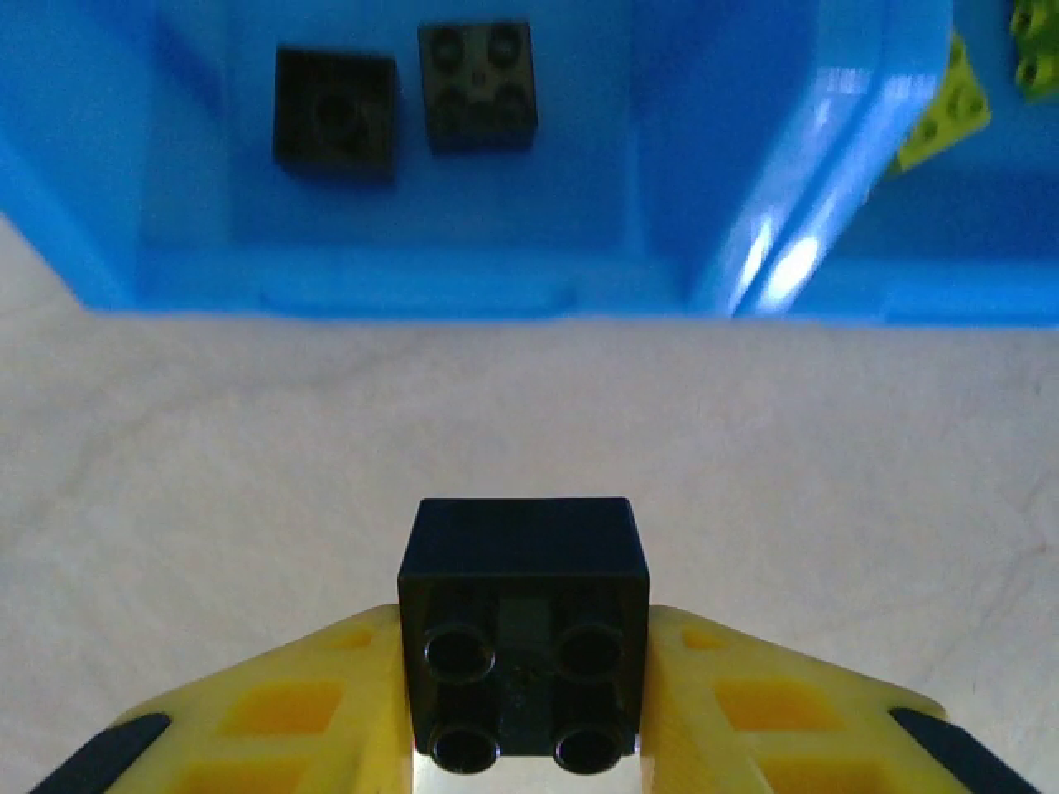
In photo terms, if a rope tied to the blue tray at x=715, y=136 is pulled leftwards, does the blue tray at x=715, y=136 move toward the centre or away from the centre?
toward the centre
Would shoving the blue tray at x=715, y=136 leftward bring it closer to the middle of the picture?
yes
